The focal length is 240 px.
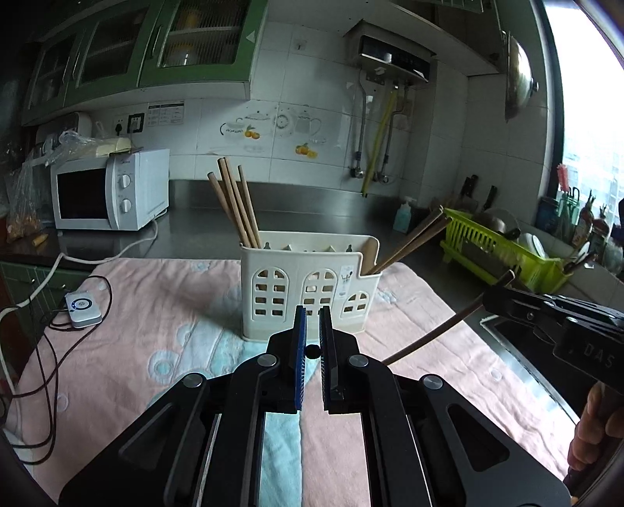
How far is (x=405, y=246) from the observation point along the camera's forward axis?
0.303 meters

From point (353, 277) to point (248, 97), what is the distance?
0.861m

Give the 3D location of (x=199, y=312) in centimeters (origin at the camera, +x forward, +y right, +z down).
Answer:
(34.9, -18.5, 9.7)

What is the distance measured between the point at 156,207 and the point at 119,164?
0.806 feet

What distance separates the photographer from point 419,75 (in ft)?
2.463

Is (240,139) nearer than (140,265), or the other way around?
(140,265)

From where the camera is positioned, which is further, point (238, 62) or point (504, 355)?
point (238, 62)

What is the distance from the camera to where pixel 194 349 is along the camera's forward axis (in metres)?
0.279

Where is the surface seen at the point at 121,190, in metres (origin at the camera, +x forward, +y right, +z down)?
(0.530, -0.576, -0.184)

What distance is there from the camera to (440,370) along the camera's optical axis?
29.6 centimetres

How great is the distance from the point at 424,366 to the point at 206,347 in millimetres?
315

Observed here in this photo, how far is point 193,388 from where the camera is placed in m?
0.062

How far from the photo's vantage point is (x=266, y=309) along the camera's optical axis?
301 mm

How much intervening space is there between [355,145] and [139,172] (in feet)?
2.924

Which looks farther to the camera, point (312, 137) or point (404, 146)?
point (404, 146)

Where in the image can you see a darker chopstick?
(429, 338)

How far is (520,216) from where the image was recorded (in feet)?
2.279

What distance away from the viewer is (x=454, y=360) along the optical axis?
12.34 inches
